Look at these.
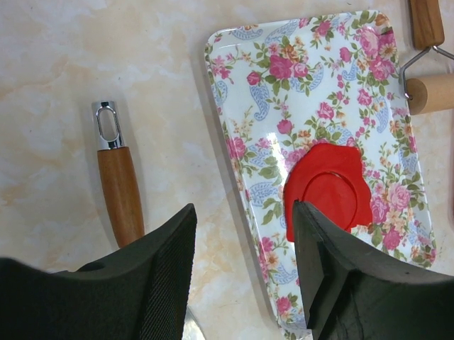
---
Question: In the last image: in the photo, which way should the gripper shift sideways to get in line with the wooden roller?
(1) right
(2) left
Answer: 1

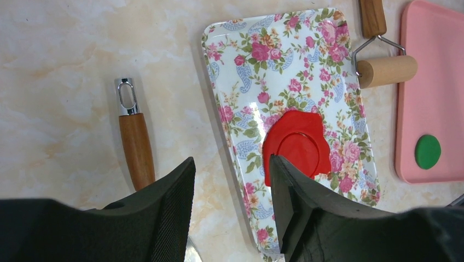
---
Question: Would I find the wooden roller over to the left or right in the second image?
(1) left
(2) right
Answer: 2

